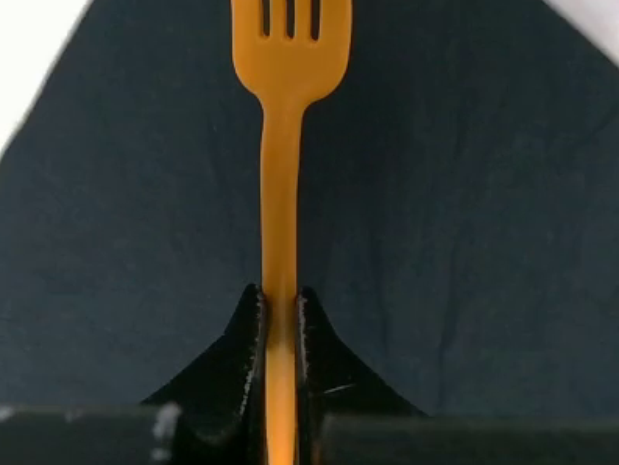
1. Distance between the spot at pixel <491, 46> and the spot at pixel <385, 27> please
(Unit: centimetres)
2.5 centimeters
2. Which of the spot at pixel <323, 247> and the spot at pixel <491, 46> is at the front, depth-wise?
The spot at pixel <491, 46>
3. How far away from the viewer does the spot at pixel <385, 27> sit (centimetres)?
14.3 centimeters
4. Let me check the distance from the spot at pixel <541, 208> to the spot at pixel <392, 120>. (Unit: centimetres)
4.3 centimeters
